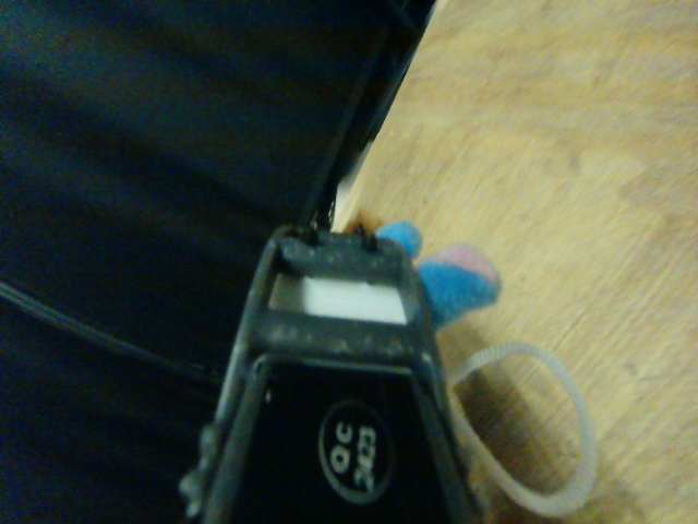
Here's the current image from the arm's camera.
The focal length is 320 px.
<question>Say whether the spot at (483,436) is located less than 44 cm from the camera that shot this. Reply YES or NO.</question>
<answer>YES</answer>
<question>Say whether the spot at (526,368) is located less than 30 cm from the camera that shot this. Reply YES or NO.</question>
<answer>YES</answer>
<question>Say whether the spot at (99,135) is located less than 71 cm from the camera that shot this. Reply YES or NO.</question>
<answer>YES</answer>
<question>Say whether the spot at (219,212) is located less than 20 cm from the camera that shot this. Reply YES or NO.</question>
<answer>NO</answer>
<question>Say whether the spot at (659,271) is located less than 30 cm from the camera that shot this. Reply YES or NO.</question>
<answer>YES</answer>
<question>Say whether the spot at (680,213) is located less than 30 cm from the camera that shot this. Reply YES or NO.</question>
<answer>YES</answer>
